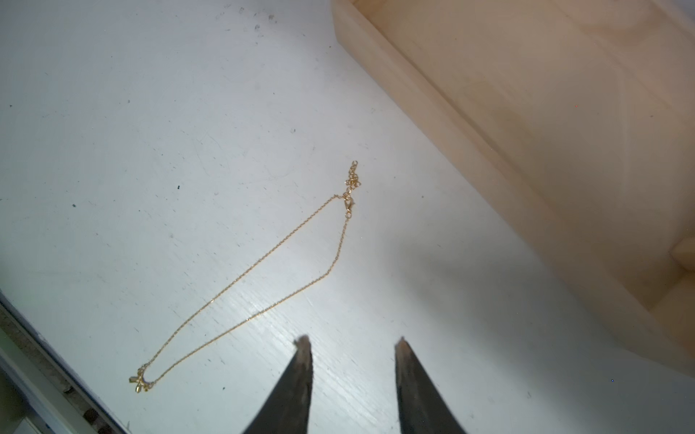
The depth at point (286, 107) is 19.8 centimeters.
For point (298, 63) versus point (510, 316), the deeper object is point (298, 63).
From point (286, 107) to point (470, 305) it is 20.0 centimeters.
Depth-wise, of point (437, 408) and point (470, 305), the nearer is point (437, 408).
